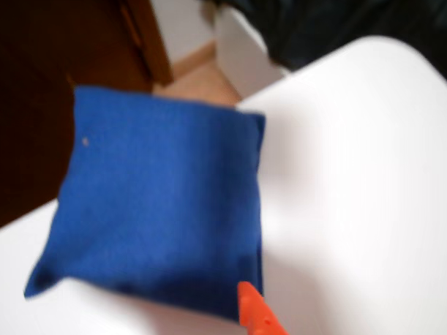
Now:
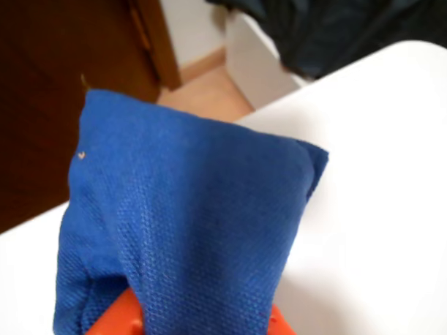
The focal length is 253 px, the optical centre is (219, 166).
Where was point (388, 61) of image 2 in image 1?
[352, 58]
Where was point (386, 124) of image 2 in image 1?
[350, 112]
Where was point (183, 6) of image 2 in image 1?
[171, 3]
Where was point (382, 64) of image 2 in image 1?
[347, 60]
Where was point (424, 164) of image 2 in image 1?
[383, 144]
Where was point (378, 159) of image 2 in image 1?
[343, 142]
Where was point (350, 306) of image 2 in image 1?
[321, 263]
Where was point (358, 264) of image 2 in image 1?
[328, 229]
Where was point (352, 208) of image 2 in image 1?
[322, 184]
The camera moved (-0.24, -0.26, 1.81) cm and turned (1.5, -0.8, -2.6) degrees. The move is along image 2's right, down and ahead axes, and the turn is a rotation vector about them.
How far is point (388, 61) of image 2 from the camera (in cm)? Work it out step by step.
Match in image 1: (352, 58)
Lens distortion: small
Without the rotation = (352, 58) rotated by (-1.5, 0.8, 2.6) degrees = (360, 71)
Parallax in x = 360 - 388 = -28 px
Pixels from centre = 360 - 219 = 141 px
Depth = (focal length * move right - pixels from centre * move ahead) / parallax = (253 * (-0.24) - 141 * 1.81) / (-28) = (-60.72 - 255.21) / (-28) = -315.93 / (-28) = 11.3 cm
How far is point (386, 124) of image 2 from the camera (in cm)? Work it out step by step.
Match in image 1: (350, 112)
Lens distortion: small
Without the rotation = (350, 112) rotated by (-1.5, 0.8, 2.6) degrees = (356, 125)
Parallax in x = 356 - 386 = -30 px
Pixels from centre = 356 - 219 = 137 px
Depth = (focal length * move right - pixels from centre * move ahead) / parallax = (253 * (-0.24) - 137 * 1.81) / (-30) = (-60.72 - 247.97) / (-30) = -308.69 / (-30) = 10.3 cm
